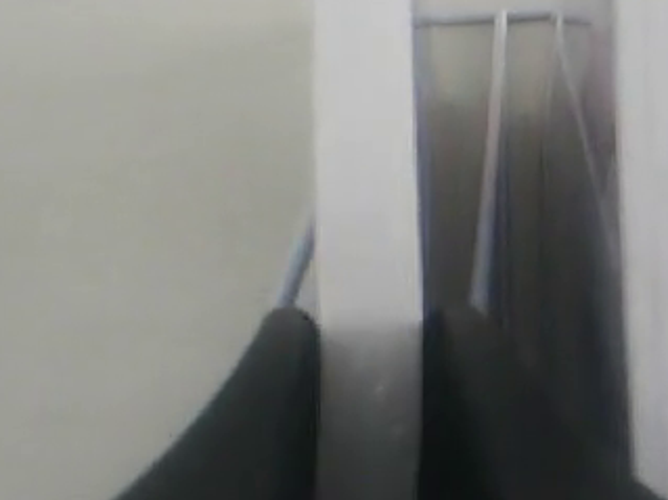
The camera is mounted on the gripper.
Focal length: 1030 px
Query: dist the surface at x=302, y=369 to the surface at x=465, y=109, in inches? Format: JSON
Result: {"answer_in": 9.5}
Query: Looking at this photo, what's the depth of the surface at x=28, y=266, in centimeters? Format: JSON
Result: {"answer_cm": 35.2}
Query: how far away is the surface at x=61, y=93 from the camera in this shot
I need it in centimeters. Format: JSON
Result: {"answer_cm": 35.4}
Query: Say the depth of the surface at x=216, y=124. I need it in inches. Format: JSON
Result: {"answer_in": 13.5}
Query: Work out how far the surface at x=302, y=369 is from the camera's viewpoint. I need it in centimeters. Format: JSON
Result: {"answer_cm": 10.2}
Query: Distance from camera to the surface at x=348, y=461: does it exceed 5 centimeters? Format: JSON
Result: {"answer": true}
